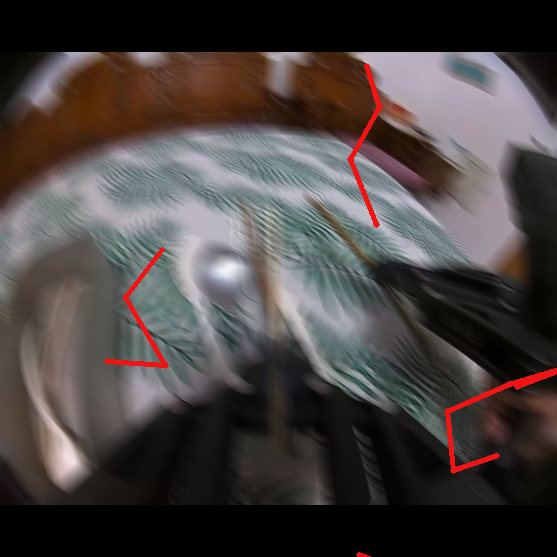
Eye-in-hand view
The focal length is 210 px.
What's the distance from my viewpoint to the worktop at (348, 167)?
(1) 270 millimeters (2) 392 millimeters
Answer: (2) 392 millimeters
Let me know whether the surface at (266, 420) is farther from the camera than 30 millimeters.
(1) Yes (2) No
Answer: (1) Yes
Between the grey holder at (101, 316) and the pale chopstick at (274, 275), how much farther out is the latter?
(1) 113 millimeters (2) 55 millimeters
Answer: (2) 55 millimeters
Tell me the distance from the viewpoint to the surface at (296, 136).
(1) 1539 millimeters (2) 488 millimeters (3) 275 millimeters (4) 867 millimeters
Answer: (2) 488 millimeters
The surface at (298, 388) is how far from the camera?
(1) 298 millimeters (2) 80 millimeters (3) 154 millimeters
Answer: (2) 80 millimeters
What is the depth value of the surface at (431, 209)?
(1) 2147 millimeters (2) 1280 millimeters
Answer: (2) 1280 millimeters
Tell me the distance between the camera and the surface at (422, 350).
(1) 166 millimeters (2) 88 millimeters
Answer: (1) 166 millimeters
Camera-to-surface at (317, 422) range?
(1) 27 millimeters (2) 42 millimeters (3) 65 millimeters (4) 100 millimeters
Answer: (3) 65 millimeters
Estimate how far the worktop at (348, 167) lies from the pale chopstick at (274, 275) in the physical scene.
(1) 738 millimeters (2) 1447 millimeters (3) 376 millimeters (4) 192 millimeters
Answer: (3) 376 millimeters
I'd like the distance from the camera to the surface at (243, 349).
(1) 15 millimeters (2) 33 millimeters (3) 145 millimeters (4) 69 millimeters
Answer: (3) 145 millimeters
